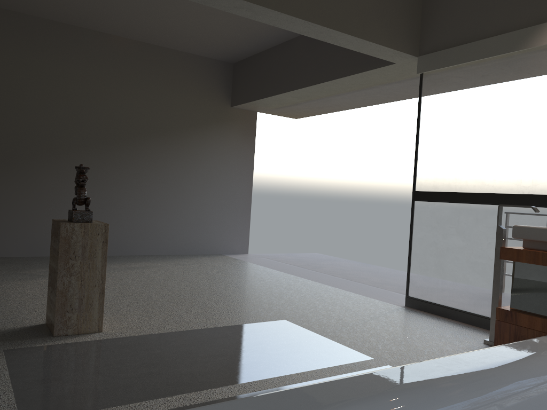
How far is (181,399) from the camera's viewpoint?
2.13 metres

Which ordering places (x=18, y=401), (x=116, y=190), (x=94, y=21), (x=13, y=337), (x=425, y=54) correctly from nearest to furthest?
(x=18, y=401) → (x=13, y=337) → (x=425, y=54) → (x=94, y=21) → (x=116, y=190)

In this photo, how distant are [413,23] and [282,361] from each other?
3232 millimetres

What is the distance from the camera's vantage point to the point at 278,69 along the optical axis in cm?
634

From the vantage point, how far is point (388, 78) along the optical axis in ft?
16.9

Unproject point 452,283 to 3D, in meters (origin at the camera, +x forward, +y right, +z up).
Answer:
(10.04, 3.80, -1.76)

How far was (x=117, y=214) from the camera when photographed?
21.4 feet

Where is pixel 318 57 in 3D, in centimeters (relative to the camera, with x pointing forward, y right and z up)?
(563, 53, 170)

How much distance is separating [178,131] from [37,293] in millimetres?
3544

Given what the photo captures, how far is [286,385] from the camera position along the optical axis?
2.37 metres

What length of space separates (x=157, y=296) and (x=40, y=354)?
1.62 meters

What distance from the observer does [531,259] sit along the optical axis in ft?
9.66

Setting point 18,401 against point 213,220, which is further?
point 213,220

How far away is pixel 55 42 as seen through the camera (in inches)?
237

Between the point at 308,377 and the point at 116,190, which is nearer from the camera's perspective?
the point at 308,377

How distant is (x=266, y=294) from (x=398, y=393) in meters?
3.51

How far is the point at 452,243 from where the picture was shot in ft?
21.7

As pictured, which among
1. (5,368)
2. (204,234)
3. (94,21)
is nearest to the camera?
(5,368)

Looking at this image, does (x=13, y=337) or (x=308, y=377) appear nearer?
(x=308, y=377)

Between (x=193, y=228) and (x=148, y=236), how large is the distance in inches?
27.7

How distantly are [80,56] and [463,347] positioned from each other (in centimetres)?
563

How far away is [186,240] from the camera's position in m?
7.11

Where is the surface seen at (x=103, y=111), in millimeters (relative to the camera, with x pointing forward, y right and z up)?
(6382, -2285, 1192)
